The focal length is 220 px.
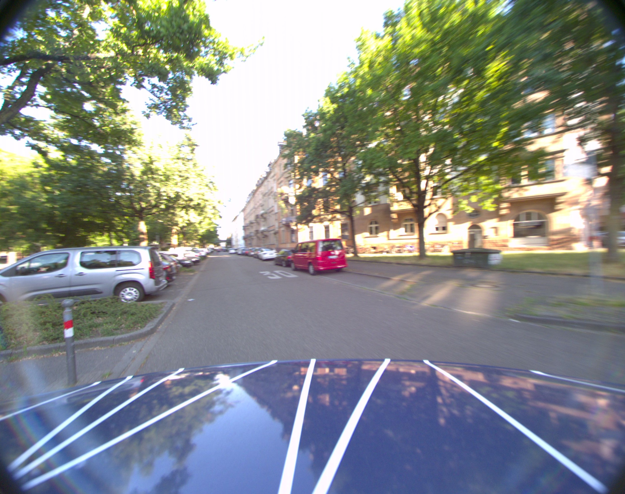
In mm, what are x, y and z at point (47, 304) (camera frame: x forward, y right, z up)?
(4708, -5708, -1183)

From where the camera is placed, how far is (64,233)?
17320 mm

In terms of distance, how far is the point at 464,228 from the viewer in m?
21.3

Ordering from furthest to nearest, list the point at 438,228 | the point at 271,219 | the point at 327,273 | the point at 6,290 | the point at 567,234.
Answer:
the point at 271,219 > the point at 438,228 > the point at 567,234 > the point at 327,273 > the point at 6,290

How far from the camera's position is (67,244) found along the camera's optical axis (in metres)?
20.2

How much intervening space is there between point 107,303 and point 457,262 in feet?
41.7

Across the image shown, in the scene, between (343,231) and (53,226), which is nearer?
(53,226)

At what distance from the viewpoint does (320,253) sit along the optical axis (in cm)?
1122

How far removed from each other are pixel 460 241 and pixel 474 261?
46.8ft

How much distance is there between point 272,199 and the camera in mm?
42948

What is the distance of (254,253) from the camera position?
35066 millimetres

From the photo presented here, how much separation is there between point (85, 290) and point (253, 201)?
60.4 m

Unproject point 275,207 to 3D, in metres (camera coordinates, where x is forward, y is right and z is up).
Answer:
(40.62, -7.19, 7.69)

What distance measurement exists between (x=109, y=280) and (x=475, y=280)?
12.0 m

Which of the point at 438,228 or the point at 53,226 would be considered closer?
the point at 53,226

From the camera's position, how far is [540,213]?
18635 millimetres

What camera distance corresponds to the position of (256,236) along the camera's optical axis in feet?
186

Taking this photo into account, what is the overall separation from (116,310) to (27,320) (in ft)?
4.46

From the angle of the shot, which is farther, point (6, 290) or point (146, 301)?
point (146, 301)

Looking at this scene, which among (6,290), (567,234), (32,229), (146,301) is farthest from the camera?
(567,234)

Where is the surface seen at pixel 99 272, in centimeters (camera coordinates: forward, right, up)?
(626, -612, -66)

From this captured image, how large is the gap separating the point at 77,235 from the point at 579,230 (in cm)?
4269

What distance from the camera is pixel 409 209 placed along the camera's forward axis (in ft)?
74.4
